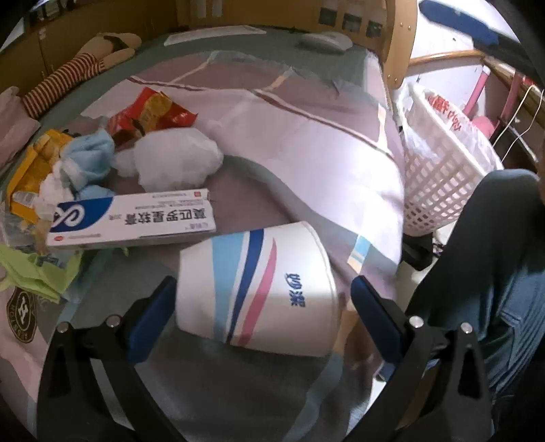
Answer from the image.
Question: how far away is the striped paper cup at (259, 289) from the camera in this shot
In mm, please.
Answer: 106

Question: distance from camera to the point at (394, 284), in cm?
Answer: 15.8

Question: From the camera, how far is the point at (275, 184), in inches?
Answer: 7.2

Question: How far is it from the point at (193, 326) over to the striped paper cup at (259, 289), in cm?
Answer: 4.0

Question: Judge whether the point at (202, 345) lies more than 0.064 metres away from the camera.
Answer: Yes.

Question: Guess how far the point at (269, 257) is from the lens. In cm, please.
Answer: 11.9

